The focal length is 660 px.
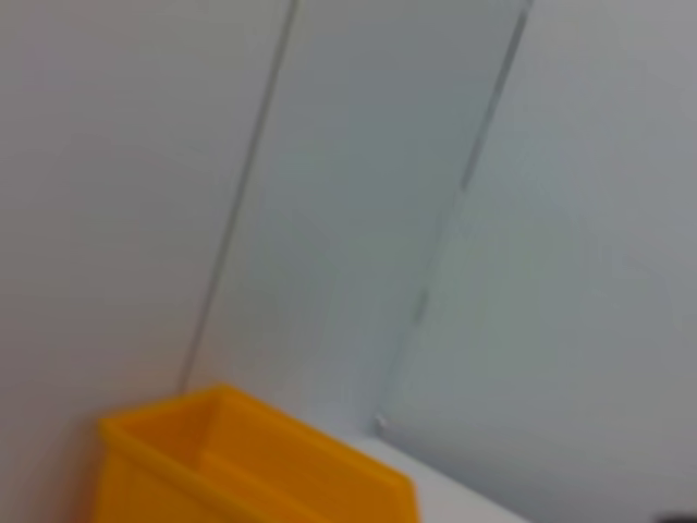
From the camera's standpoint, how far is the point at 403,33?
62.1cm

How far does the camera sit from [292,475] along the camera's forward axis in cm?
50.7

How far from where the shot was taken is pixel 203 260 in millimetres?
508

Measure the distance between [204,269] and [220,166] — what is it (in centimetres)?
8.3

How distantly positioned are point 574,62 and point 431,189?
210mm

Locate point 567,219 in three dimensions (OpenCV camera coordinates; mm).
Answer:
(261, -52, 768)

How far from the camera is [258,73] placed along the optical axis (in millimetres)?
482

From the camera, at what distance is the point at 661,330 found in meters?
0.741

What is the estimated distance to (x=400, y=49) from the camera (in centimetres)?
62.6

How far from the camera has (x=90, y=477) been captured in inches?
19.51

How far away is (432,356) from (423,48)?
0.373 m

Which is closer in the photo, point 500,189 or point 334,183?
point 334,183

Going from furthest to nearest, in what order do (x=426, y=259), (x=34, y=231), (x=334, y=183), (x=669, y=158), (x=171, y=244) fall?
(x=426, y=259)
(x=669, y=158)
(x=334, y=183)
(x=171, y=244)
(x=34, y=231)

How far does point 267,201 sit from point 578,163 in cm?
40.0

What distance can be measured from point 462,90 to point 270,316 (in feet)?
1.172

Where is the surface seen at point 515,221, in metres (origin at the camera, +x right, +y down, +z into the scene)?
(0.206, -0.051, 0.787)

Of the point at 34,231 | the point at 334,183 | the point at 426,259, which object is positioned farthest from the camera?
the point at 426,259

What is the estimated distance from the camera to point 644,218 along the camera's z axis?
74.2 centimetres

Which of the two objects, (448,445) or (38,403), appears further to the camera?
(448,445)

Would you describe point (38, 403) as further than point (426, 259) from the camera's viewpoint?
No

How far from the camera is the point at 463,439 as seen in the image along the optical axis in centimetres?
82.4

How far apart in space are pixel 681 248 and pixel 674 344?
4.17 inches

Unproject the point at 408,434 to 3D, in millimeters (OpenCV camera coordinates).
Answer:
(86, 217, 848)
